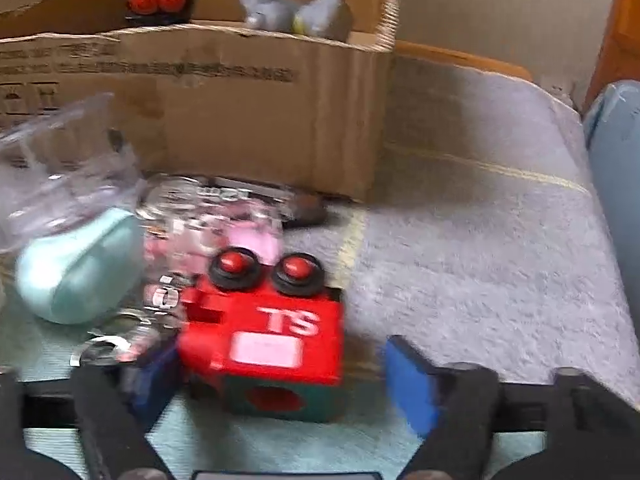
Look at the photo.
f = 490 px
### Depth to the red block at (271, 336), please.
That's 12.4 cm.

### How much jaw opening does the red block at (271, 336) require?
I'd put it at 4.3 cm.

